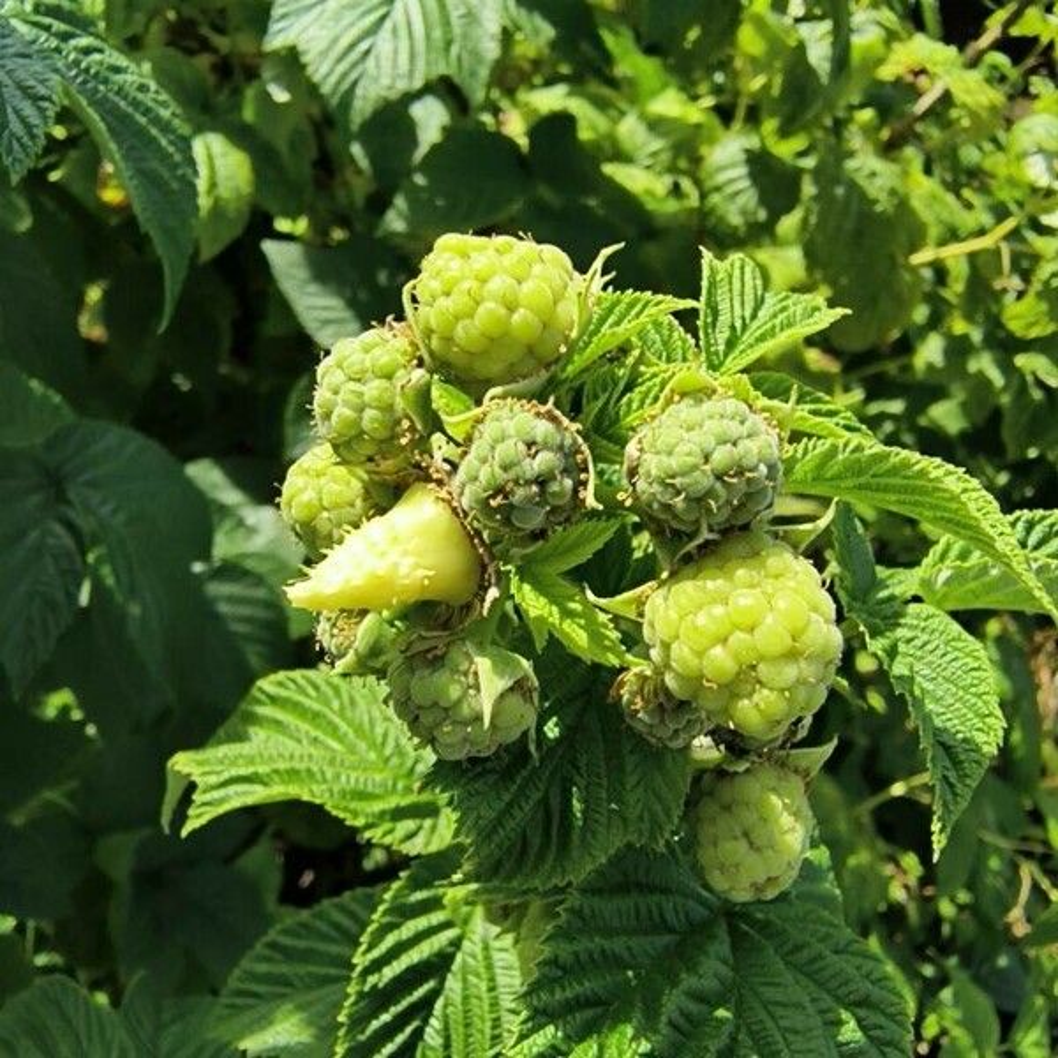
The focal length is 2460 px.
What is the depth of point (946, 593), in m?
0.30
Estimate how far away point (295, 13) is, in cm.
36.6
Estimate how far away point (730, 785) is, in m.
0.27
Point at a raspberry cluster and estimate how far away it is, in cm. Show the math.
Pixel: (524, 478)
Opposite edges: (344, 341), (810, 812)
Apparent span = sqrt((810 - 344)**2 + (812 - 341)**2) = 663 px
True span ~ 6.9 cm
Depth = focal length * true span / apparent span = 2460 * 6.9 / 663 = 25.6 cm
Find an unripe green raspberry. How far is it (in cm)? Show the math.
Pixel: (746, 635)
Opposite edges: (695, 563), (801, 715)
Apparent span = sqrt((801 - 695)**2 + (715 - 563)**2) = 185 px
True span ~ 1.9 cm
Depth = focal length * true span / apparent span = 2460 * 1.9 / 185 = 25.3 cm
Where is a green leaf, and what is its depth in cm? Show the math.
Pixel: (926, 679)
Opposite edges: (845, 506), (976, 785)
Apparent span = sqrt((976 - 845)**2 + (785 - 506)**2) = 308 px
True span ~ 3.5 cm
Depth = focal length * true span / apparent span = 2460 * 3.5 / 308 = 28.0 cm
